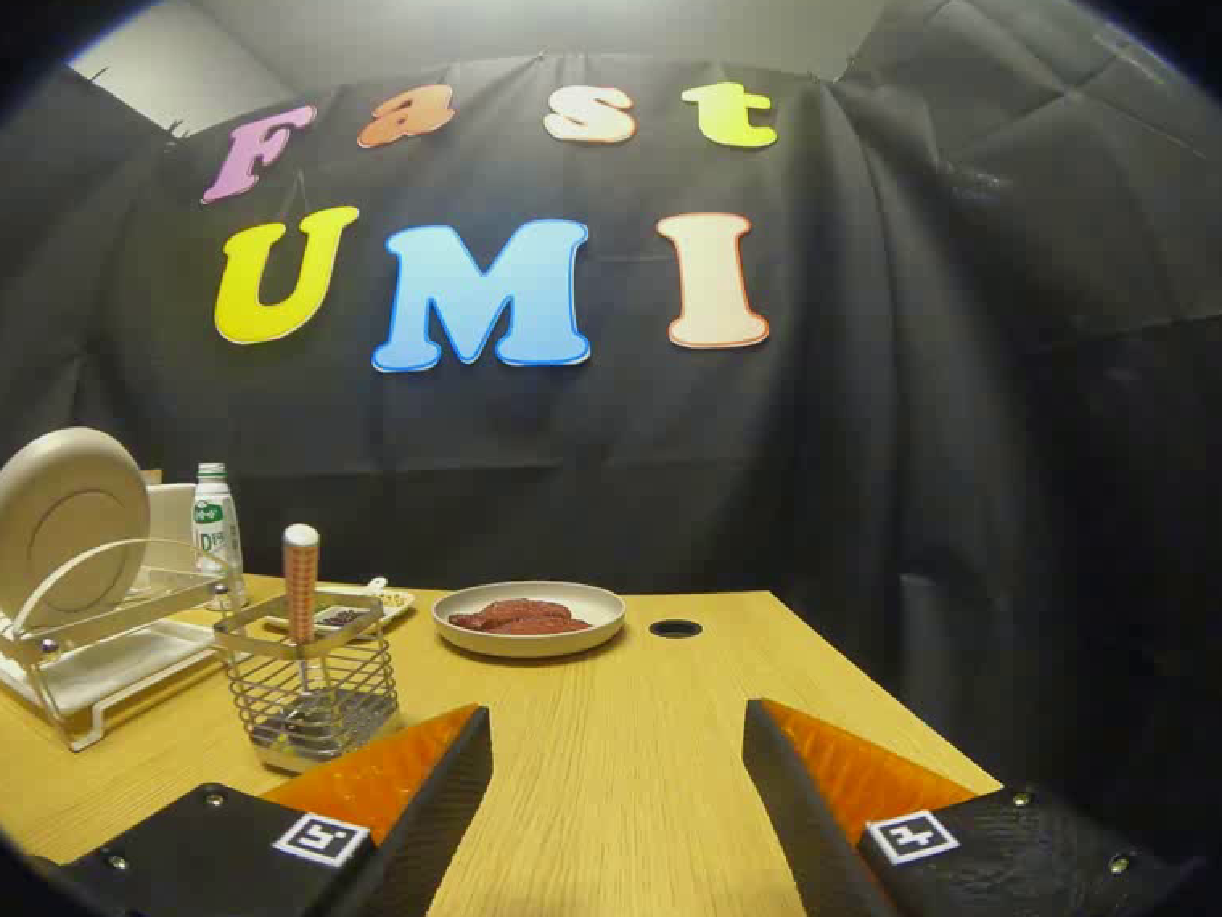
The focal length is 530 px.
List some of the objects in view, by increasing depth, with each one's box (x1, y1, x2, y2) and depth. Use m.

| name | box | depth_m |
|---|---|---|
| utensil with wooden handle | [281, 523, 320, 690] | 0.171 |
| white bottle | [193, 463, 248, 613] | 0.483 |
| white shallow bowl | [431, 581, 625, 658] | 0.549 |
| yellow letter | [214, 206, 359, 344] | 0.709 |
| blue letter | [371, 219, 590, 373] | 0.764 |
| orange letter | [543, 85, 637, 143] | 0.765 |
| orange letter | [658, 212, 769, 349] | 0.783 |

